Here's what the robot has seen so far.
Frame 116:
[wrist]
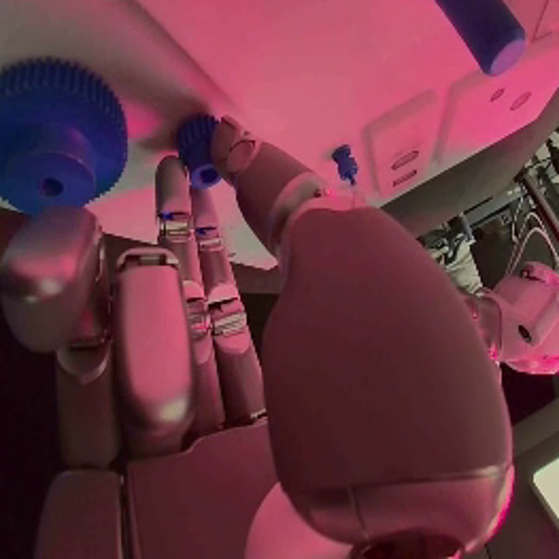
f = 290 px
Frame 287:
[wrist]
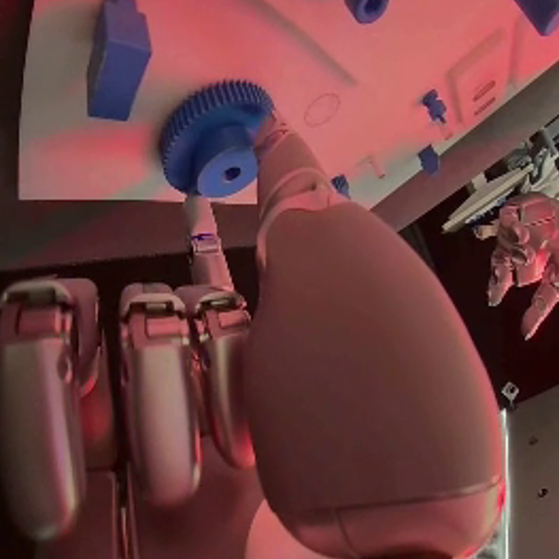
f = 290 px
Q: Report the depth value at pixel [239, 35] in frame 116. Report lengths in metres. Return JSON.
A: {"answer_m": 0.075}
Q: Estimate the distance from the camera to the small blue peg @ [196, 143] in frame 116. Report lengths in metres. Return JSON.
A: {"answer_m": 0.111}
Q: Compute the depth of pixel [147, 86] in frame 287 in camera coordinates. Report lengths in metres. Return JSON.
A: {"answer_m": 0.092}
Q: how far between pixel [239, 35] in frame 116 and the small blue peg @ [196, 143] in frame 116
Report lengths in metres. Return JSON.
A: {"answer_m": 0.045}
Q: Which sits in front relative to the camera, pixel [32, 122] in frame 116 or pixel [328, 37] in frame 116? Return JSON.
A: {"answer": "pixel [32, 122] in frame 116"}
